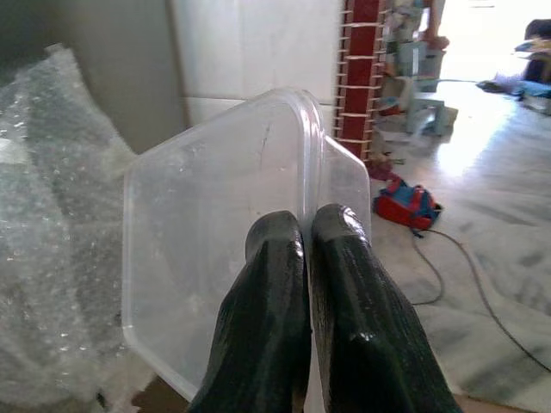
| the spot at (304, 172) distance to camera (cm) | 10.3 |
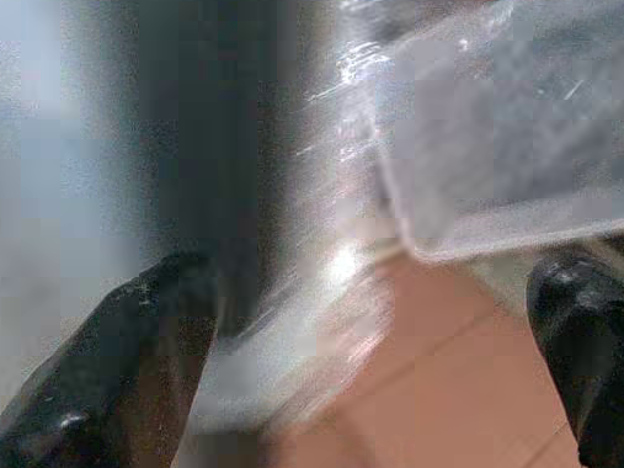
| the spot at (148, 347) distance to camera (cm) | 7.0 |
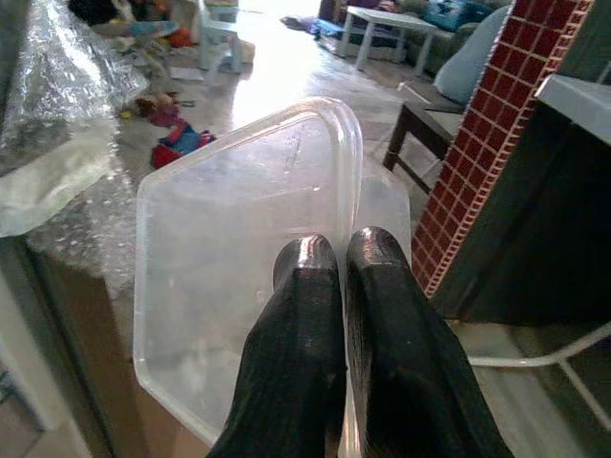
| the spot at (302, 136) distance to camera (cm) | 12.0 |
